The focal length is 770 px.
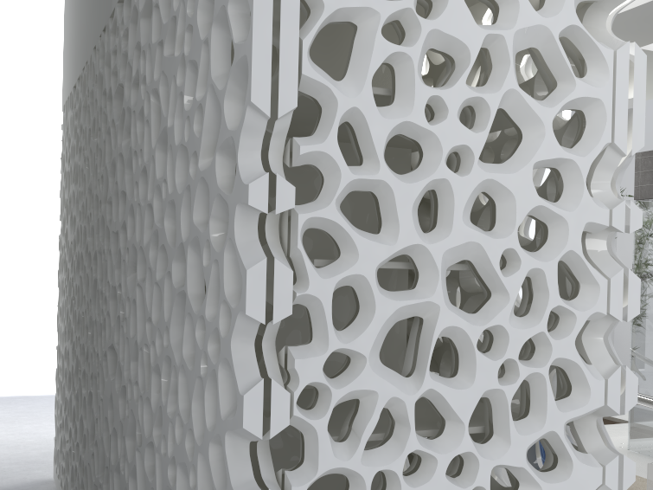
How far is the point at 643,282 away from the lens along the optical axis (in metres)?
7.26

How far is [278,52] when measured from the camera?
2.03 m

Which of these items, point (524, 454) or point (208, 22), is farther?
point (208, 22)

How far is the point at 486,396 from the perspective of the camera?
2159mm

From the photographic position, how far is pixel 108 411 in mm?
3732

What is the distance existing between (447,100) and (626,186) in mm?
12940

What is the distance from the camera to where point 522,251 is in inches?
85.2

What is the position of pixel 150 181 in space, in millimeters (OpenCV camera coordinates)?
(-677, -244, 2953)

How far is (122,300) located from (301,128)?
1310 millimetres

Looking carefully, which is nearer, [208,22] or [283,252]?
[283,252]

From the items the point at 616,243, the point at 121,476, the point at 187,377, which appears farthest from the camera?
the point at 616,243

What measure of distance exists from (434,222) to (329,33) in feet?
3.65

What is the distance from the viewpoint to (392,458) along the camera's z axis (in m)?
1.99

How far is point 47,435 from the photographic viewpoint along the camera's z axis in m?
7.92

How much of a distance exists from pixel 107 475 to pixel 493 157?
244 cm

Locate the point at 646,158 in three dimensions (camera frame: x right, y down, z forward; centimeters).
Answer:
(301, -81, 730)

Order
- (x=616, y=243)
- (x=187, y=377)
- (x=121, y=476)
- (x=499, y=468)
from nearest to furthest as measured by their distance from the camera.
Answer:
(x=187, y=377) < (x=499, y=468) < (x=121, y=476) < (x=616, y=243)

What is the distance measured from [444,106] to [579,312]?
0.73 meters

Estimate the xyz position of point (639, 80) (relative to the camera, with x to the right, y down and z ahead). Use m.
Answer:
(0.95, -0.49, 2.36)

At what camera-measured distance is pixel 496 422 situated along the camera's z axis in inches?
85.3

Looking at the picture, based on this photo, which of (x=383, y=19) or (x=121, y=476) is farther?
(x=121, y=476)

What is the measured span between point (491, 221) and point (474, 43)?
0.51 meters

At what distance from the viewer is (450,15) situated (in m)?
2.08
